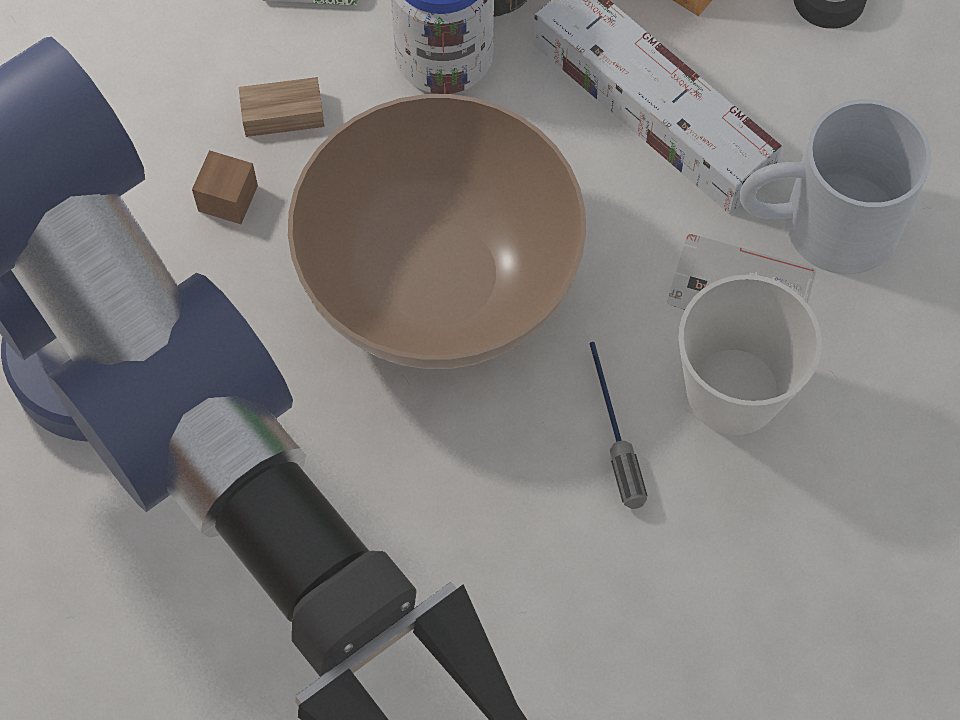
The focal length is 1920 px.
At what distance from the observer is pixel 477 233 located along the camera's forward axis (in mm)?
1260

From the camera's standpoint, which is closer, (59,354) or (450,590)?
(450,590)

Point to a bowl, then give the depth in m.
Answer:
(437, 230), 1.262 m

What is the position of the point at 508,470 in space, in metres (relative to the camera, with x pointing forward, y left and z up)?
(1.200, -0.018, -0.069)

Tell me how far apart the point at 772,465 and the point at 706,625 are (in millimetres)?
112

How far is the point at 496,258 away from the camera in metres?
1.253

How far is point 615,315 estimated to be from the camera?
124.2 cm

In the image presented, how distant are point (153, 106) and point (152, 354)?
0.409m

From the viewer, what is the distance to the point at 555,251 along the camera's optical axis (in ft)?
4.016

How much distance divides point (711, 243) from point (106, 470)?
1.364 ft

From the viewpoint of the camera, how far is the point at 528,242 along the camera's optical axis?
49.02 inches

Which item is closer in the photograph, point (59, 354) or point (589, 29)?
point (59, 354)

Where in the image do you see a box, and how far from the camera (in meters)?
(655,95), 1.261 meters

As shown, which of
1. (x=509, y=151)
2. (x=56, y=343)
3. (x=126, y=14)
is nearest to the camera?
(x=56, y=343)

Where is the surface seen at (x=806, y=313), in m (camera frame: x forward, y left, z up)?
(1.155, -0.196, 0.028)

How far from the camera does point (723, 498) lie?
3.912 ft

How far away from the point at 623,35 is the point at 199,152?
0.294 meters

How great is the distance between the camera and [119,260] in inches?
36.55

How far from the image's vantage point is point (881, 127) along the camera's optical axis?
3.992 ft
